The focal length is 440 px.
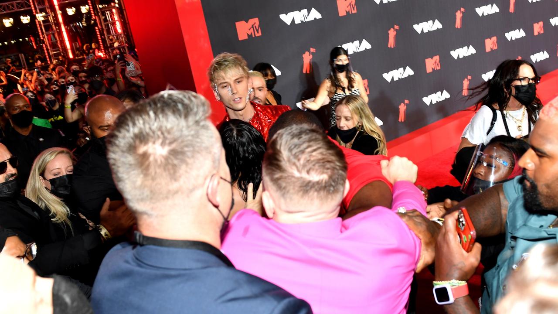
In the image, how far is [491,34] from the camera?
7.52 m

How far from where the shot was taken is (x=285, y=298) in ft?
3.29

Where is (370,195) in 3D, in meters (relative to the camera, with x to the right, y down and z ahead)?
(0.38, 0.16, 1.85)

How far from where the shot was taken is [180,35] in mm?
4352

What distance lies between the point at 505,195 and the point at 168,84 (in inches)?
142

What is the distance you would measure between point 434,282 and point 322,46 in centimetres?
427

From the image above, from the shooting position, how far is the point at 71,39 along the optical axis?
23484 millimetres

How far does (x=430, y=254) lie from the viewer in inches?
67.2

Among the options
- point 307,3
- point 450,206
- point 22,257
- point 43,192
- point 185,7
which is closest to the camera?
point 22,257

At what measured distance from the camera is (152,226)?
1121mm

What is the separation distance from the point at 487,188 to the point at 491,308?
49cm

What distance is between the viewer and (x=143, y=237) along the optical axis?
112cm

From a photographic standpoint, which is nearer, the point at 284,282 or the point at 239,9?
the point at 284,282

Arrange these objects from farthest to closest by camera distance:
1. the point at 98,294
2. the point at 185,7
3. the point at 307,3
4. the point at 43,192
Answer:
1. the point at 307,3
2. the point at 185,7
3. the point at 43,192
4. the point at 98,294

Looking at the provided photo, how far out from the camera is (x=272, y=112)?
3516 mm

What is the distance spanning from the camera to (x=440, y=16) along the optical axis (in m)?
6.76

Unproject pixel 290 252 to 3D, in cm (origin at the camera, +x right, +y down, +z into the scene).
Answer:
(3, 27, 126)

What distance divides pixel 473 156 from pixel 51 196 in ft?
8.04

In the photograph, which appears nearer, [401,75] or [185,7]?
[185,7]

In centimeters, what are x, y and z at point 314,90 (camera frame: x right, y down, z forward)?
(44, -84, 552)

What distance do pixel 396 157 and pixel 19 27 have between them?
27.7m

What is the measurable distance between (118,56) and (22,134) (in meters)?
5.42

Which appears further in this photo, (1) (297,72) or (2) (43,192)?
(1) (297,72)
